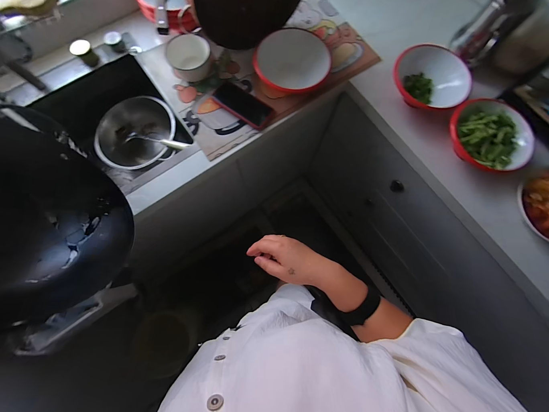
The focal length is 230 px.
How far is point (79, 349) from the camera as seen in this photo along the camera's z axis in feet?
2.205

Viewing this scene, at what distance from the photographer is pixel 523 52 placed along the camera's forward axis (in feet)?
2.104

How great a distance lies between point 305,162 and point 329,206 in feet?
1.001

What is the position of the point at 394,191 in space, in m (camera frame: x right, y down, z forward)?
(0.429, -0.052, 0.827)

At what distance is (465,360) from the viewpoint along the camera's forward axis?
0.885 feet

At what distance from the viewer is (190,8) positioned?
0.517m

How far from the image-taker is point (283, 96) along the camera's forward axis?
64.6 cm

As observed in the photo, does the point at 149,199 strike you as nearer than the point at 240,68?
Yes

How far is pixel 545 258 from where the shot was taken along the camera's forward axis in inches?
22.10

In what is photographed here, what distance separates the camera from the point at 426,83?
2.109ft

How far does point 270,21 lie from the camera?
2.086 feet

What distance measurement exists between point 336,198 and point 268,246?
3.124 ft

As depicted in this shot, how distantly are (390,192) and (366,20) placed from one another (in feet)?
1.873

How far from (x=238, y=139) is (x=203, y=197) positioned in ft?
2.458

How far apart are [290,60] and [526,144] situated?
613 mm

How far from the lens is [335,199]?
129.3 cm

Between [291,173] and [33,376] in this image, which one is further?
[291,173]

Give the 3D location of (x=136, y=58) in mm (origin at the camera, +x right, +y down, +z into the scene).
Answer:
(-394, -421, 659)

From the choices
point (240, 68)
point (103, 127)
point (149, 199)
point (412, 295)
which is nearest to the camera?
point (149, 199)

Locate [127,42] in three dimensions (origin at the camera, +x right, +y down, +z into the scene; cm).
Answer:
(-43.1, -47.9, 67.8)

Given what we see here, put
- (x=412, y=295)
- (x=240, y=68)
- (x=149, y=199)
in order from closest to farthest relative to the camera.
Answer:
(x=149, y=199)
(x=240, y=68)
(x=412, y=295)

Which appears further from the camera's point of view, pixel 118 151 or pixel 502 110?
pixel 118 151

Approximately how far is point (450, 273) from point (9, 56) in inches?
58.17
